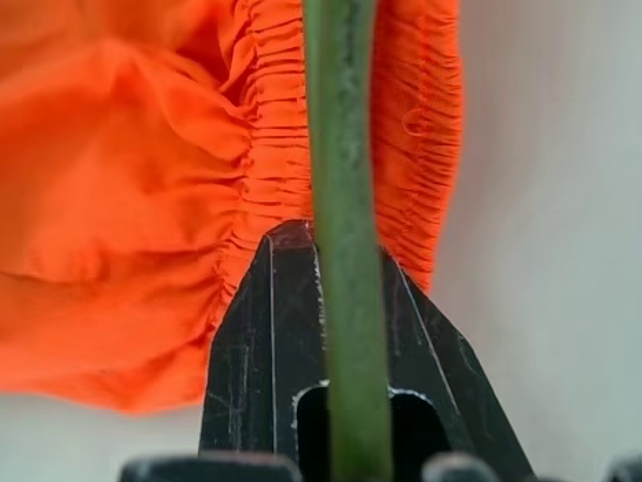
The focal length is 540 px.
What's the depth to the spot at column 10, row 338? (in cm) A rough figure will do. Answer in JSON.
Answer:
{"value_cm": 14}
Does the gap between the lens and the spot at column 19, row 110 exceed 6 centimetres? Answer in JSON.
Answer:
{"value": true}
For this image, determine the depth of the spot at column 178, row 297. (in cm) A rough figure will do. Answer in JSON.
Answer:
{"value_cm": 12}
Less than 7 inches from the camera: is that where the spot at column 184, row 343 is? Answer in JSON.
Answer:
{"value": true}
